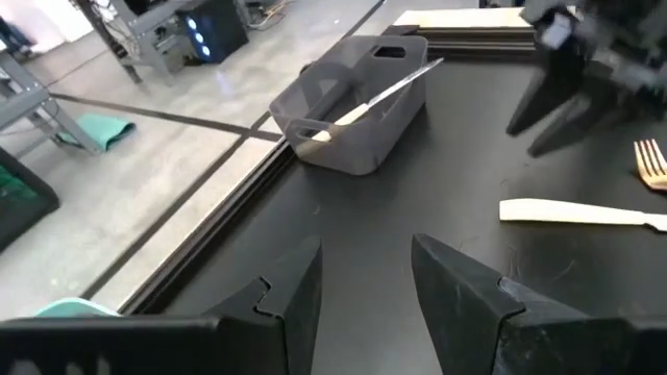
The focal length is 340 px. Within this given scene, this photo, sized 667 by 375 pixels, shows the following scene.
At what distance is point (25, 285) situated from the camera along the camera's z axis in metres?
1.76

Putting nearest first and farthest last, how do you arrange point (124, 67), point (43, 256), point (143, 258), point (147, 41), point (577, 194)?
point (577, 194)
point (143, 258)
point (43, 256)
point (147, 41)
point (124, 67)

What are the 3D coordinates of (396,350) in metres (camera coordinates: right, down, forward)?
(0.047, 0.125, 0.263)

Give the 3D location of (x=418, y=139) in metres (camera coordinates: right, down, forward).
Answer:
(0.103, -0.065, 0.425)

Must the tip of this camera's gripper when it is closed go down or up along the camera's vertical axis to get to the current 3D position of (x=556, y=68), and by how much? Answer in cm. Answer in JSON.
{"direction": "up", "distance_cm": 11.6}

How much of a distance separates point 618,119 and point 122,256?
197.8 centimetres

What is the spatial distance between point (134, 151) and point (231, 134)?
0.80 meters

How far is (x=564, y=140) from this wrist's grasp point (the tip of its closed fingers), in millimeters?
226

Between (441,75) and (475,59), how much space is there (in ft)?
0.20

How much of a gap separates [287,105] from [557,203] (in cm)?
31.5

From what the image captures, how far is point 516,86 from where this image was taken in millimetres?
445

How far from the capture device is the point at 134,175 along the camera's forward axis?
7.180 ft

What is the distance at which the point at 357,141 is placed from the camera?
0.37 m

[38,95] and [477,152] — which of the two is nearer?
[477,152]

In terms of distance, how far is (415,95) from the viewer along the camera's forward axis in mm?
433

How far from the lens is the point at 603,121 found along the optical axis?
24.1 cm

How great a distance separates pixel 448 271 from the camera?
7.8cm

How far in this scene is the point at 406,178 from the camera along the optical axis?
38.6 centimetres

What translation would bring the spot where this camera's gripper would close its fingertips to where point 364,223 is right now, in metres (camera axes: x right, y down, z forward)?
(0.019, 0.015, 0.248)

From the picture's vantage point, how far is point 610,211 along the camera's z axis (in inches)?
11.33

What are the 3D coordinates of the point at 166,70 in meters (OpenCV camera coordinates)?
(-1.592, -1.126, 3.130)

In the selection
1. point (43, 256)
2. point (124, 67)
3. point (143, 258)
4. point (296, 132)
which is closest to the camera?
point (296, 132)

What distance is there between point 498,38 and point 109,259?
192.9cm

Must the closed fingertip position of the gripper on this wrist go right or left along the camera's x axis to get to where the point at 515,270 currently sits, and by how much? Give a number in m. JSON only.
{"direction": "right", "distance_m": 0.139}

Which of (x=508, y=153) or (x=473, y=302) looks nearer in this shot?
(x=473, y=302)

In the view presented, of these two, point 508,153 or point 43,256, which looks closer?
point 508,153

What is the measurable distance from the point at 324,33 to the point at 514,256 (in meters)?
3.07
